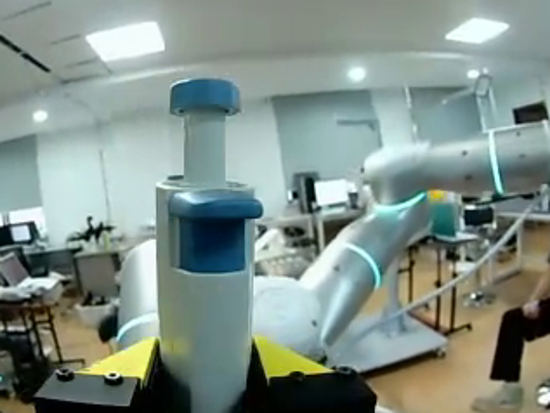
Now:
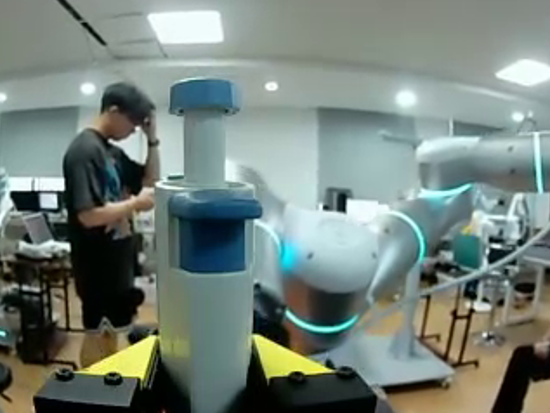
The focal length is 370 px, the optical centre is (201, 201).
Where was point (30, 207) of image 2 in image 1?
[4, 242]
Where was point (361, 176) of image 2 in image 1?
[325, 158]
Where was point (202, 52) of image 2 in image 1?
[145, 63]
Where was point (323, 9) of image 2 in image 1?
[260, 2]
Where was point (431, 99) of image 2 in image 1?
[382, 71]
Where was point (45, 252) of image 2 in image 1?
[24, 293]
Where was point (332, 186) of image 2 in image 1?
[298, 171]
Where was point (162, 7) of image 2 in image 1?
[98, 26]
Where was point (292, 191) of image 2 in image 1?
[259, 182]
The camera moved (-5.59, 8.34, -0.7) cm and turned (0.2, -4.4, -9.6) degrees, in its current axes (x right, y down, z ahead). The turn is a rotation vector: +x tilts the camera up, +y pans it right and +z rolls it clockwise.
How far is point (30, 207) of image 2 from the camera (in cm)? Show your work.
Match in image 1: (4, 242)
Lens distortion: too large to triangulate
Estimated depth ~ 543.8 cm
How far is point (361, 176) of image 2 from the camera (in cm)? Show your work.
Match in image 1: (325, 158)
Lens distortion: too large to triangulate
Estimated depth ~ 524.1 cm
